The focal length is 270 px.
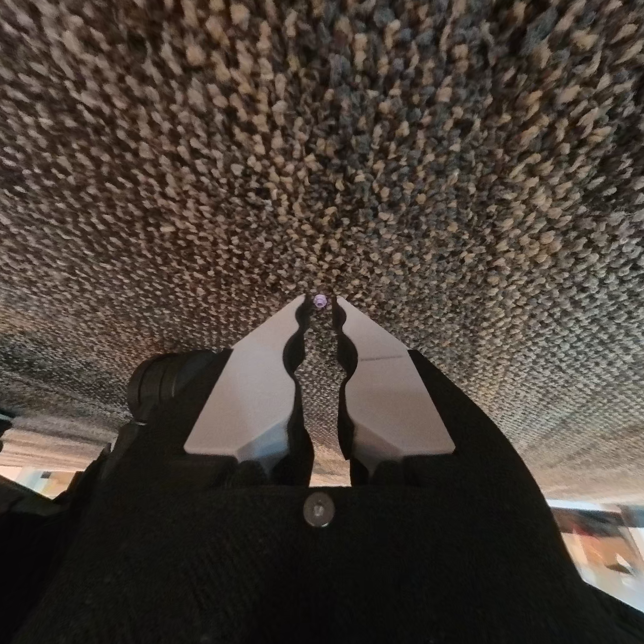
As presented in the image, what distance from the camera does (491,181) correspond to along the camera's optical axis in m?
0.093

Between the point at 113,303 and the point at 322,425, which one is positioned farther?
the point at 322,425

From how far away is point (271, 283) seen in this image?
146 mm

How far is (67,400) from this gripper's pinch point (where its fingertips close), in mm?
445

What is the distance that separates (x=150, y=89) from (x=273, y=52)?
3.9 centimetres

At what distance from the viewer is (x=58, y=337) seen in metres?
0.221

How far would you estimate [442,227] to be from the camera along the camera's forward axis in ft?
0.359

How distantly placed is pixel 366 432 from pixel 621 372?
0.781ft

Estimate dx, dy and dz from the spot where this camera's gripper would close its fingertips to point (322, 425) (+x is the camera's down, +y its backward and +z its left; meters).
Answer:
(0.162, -0.234, -0.002)

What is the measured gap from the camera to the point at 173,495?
0.184 feet

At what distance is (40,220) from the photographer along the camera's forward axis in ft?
0.405

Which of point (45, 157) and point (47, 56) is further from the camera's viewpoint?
point (45, 157)

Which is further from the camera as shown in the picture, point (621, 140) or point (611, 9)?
point (621, 140)

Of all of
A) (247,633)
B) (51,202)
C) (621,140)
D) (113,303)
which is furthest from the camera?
(113,303)

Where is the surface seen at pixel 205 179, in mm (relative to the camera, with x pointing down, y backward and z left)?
(-53, -101, 44)

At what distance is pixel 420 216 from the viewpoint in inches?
4.19

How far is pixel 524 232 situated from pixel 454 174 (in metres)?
0.041

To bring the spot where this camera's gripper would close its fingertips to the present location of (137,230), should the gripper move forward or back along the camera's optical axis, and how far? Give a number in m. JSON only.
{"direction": "back", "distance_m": 0.030}

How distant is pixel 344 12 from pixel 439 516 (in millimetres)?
110

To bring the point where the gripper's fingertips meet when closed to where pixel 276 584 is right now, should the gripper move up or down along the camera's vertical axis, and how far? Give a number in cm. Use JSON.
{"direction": "down", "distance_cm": 5.4}

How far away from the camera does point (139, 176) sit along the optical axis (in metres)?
0.102

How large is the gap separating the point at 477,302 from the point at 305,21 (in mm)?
133

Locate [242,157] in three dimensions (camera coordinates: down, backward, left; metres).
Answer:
(-0.057, -0.094, 0.028)

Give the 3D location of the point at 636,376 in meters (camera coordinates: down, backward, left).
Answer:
(0.039, -0.195, -0.226)

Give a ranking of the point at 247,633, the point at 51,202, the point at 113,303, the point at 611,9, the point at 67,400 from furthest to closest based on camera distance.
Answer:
the point at 67,400, the point at 113,303, the point at 51,202, the point at 611,9, the point at 247,633

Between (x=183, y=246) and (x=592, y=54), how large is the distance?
150 mm

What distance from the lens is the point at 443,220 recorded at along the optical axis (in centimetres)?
10.7
